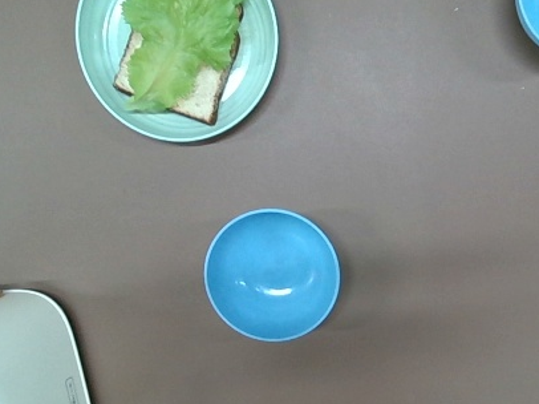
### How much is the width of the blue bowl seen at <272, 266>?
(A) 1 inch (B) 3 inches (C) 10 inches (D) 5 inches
D

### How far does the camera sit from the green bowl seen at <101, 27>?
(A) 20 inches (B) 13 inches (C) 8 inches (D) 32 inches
A

